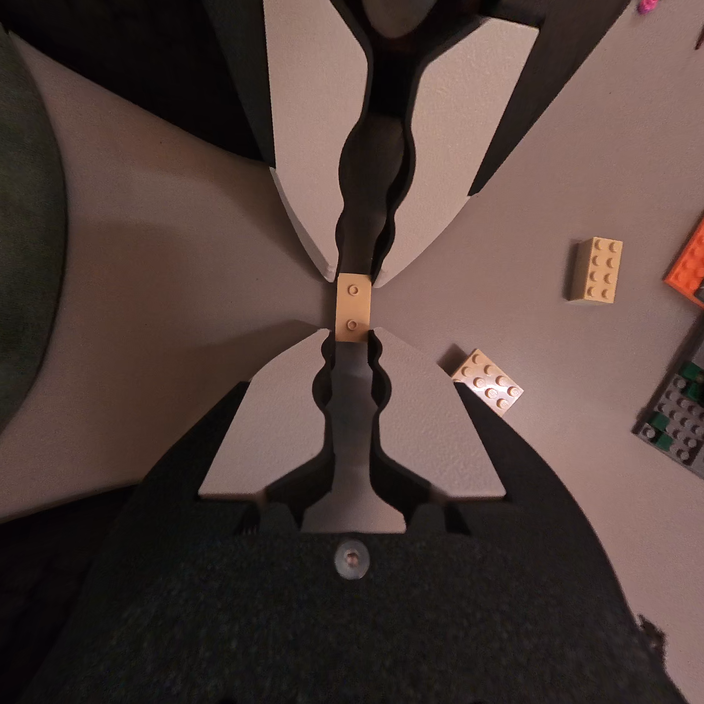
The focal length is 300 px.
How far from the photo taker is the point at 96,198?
143mm

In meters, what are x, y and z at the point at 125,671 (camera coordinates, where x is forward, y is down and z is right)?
(0.039, 0.042, -0.030)

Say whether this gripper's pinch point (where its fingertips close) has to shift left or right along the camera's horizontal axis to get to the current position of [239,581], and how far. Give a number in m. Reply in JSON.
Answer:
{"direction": "left", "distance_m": 0.018}

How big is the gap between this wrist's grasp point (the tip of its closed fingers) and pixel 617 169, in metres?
0.171

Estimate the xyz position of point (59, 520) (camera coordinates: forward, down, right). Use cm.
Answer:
(13.6, 7.8, -13.4)

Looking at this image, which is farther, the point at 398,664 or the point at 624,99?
the point at 624,99

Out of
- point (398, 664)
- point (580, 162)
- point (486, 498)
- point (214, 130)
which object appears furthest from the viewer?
point (580, 162)

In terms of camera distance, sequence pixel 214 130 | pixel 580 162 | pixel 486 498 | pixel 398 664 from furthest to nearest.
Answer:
1. pixel 580 162
2. pixel 214 130
3. pixel 486 498
4. pixel 398 664

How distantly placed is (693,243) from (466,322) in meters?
0.132

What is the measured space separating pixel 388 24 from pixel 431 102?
0.033 metres

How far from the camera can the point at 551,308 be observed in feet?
0.530

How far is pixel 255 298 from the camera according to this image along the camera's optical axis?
151 mm

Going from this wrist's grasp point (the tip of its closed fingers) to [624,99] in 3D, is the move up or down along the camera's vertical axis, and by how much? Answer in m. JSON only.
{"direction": "up", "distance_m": 0.128}

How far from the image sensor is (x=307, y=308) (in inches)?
6.01

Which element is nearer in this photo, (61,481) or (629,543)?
(61,481)

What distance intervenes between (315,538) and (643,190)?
9.19 inches

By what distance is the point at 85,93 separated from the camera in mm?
141

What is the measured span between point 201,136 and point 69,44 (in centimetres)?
6.0

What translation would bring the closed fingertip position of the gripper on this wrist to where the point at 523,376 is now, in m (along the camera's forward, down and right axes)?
(0.018, 0.022, 0.094)

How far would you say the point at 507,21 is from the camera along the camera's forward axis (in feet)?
0.231

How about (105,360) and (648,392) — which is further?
(648,392)

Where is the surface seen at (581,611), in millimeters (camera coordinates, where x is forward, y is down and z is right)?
(47, 41, 36)

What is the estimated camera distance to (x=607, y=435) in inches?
6.54

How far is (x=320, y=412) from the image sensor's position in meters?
0.083

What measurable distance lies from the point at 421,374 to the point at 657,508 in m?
0.187

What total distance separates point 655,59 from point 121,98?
0.911 feet

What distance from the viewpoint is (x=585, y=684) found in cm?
3.8
